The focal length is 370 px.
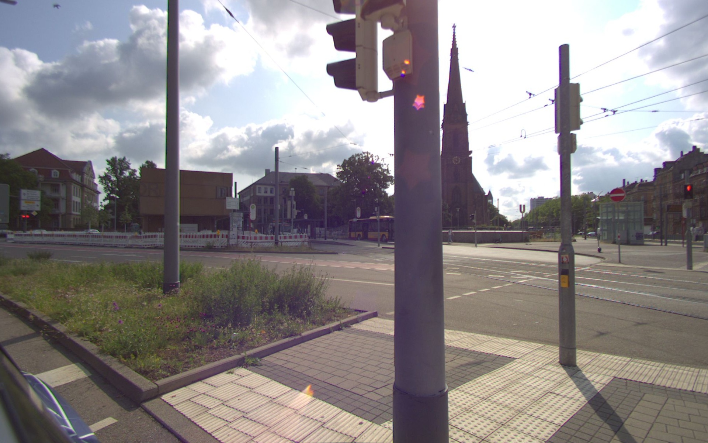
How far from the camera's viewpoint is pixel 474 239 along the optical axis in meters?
42.0

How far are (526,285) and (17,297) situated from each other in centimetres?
1105

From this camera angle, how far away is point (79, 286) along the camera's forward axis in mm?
6990

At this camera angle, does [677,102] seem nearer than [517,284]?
Yes

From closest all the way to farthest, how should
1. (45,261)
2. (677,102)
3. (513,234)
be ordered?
1. (677,102)
2. (45,261)
3. (513,234)

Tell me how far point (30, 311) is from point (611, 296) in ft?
35.8

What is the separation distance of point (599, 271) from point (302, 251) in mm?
14174

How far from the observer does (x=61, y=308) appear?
5647 mm

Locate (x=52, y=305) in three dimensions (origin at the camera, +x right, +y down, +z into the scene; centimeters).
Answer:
(-470, 132, 585)

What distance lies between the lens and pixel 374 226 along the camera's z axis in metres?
42.6

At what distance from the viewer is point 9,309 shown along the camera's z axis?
6.11m

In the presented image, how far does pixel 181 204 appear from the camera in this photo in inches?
1503

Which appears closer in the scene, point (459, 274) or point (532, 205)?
point (459, 274)

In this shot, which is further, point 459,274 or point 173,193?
point 173,193

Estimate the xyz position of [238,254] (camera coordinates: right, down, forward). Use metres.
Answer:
(-6.10, 1.82, 20.31)

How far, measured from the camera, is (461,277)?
11308 millimetres

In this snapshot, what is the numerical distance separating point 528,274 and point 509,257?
7.14 m

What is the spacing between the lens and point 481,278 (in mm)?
11236

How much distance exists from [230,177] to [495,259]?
30886 millimetres

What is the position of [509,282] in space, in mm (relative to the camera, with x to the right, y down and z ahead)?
(4377, 1645, 9998)

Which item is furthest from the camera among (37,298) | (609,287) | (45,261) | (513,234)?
(513,234)

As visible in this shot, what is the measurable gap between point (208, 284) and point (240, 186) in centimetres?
3797

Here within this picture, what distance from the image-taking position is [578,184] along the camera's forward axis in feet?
5.29
